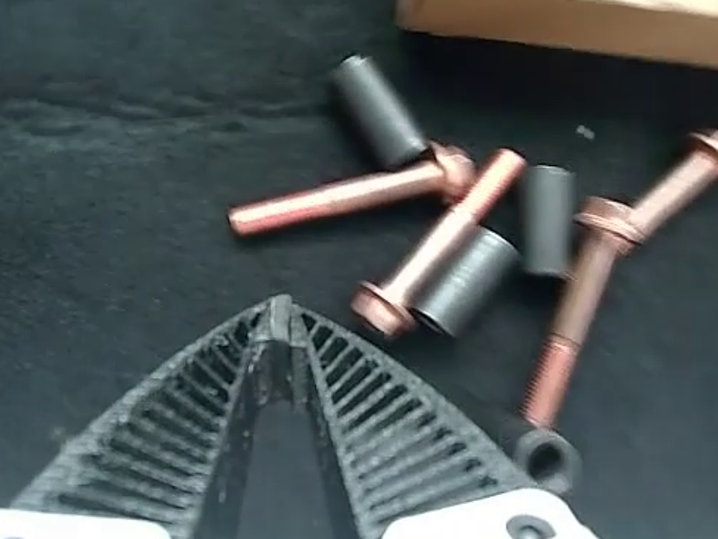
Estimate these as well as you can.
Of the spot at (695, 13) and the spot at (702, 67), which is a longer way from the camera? the spot at (702, 67)
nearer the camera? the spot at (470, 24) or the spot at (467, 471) the spot at (467, 471)
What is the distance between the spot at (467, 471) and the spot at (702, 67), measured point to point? 213 millimeters
